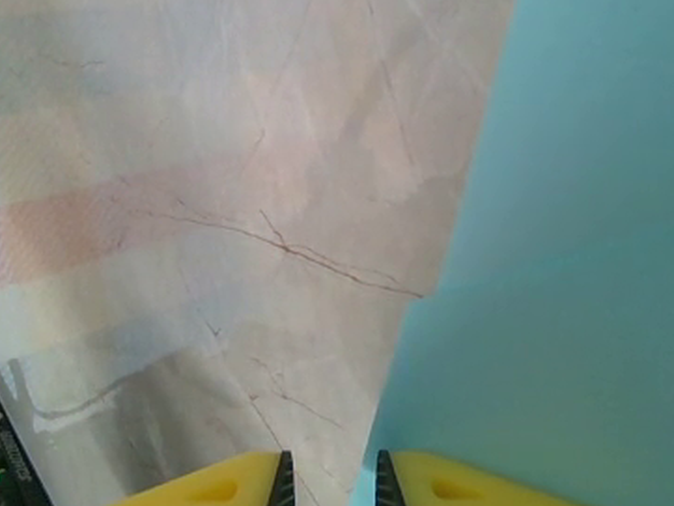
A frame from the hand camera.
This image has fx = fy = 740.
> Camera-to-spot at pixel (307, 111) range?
9.7 centimetres
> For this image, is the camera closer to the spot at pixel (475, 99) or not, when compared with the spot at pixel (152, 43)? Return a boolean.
true
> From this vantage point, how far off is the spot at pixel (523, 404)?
7.6 centimetres
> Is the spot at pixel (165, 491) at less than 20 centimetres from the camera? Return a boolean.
true
